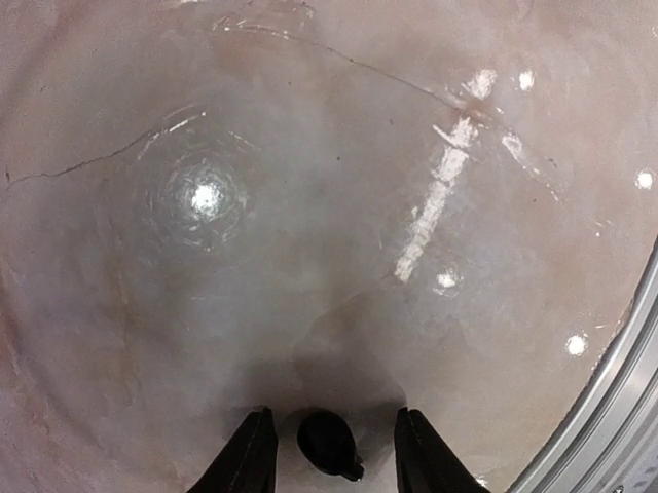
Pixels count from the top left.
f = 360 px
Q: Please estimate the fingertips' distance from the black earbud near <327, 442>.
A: 0.2 in
